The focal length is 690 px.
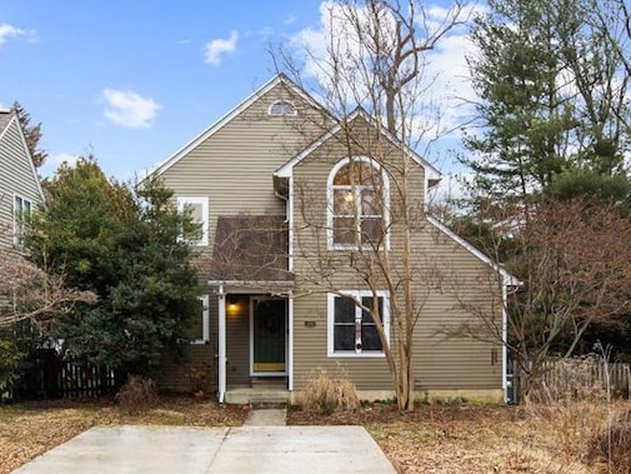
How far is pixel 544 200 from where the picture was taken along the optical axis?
17340 mm

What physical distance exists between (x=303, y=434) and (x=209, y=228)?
7.49 m

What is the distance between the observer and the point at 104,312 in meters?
13.6

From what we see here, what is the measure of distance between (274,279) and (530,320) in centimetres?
536

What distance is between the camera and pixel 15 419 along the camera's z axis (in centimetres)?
1185

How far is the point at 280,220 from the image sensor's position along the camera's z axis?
54.4 ft

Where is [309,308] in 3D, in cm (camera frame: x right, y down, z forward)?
(-14, 155, 1495)

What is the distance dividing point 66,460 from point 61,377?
7.47 meters

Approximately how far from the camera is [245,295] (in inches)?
643

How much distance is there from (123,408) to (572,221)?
969 cm

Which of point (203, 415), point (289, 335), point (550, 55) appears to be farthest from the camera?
point (550, 55)

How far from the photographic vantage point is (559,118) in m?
20.9

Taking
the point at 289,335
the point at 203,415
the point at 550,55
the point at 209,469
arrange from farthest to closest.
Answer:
the point at 550,55 → the point at 289,335 → the point at 203,415 → the point at 209,469

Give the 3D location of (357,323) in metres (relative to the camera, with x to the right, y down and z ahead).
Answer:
(0.92, 1.87, 14.91)

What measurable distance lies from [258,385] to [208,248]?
348cm

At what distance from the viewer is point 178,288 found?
13537 millimetres

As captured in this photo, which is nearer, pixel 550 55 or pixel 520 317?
pixel 520 317

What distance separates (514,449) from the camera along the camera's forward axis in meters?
8.79

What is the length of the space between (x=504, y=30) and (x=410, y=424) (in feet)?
53.7

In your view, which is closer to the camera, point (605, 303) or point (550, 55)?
point (605, 303)

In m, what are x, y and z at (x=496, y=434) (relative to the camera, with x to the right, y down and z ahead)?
(2.73, 2.97, 10.26)

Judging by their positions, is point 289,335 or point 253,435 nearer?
point 253,435

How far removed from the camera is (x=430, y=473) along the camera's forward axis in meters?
7.61
